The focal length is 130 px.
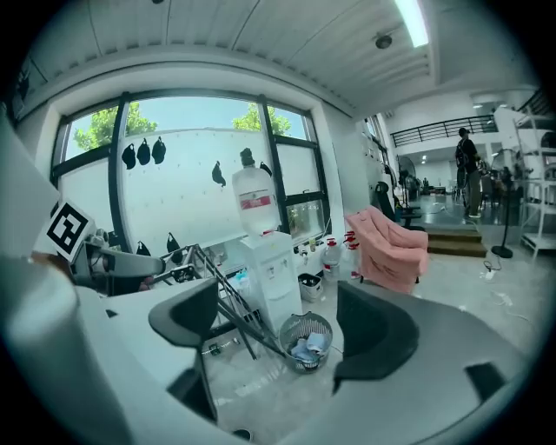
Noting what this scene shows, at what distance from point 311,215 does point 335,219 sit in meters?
0.408

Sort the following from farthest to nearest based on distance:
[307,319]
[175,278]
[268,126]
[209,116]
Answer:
[268,126]
[209,116]
[307,319]
[175,278]

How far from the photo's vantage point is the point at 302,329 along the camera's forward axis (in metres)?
0.800

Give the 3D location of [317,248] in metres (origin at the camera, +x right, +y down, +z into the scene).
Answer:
(0.561, 0.378, 1.693)

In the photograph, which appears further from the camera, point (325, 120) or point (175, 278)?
point (325, 120)

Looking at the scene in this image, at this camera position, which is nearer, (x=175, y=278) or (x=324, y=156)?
(x=175, y=278)

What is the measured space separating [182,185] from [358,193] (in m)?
2.091

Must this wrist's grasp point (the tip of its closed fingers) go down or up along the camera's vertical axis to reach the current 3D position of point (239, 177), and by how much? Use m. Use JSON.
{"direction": "up", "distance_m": 0.317}

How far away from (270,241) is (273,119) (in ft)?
5.742

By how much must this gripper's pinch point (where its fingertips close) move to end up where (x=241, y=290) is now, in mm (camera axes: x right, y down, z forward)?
(-284, 559, 930)

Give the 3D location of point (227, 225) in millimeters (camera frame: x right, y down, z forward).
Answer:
(-513, 59, 1341)

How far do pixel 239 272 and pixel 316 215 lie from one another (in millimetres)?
1469

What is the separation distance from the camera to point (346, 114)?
2094 millimetres

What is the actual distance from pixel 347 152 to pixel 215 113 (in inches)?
69.28

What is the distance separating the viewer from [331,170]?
6.143 ft

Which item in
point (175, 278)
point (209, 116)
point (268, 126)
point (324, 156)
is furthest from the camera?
point (324, 156)

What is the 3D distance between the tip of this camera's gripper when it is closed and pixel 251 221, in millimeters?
729

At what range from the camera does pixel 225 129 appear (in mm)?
1266

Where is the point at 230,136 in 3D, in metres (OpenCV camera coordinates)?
(-0.510, -0.944, 1.305)

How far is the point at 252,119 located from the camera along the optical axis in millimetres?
1439

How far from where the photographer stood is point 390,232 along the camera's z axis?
1.124 meters

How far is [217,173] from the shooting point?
1259 millimetres

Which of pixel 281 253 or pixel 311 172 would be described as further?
pixel 311 172

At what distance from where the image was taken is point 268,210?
2.769ft

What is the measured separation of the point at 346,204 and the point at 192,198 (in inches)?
77.29

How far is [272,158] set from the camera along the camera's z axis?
1509mm

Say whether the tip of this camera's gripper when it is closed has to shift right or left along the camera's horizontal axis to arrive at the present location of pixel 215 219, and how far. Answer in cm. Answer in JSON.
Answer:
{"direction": "left", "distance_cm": 60.4}
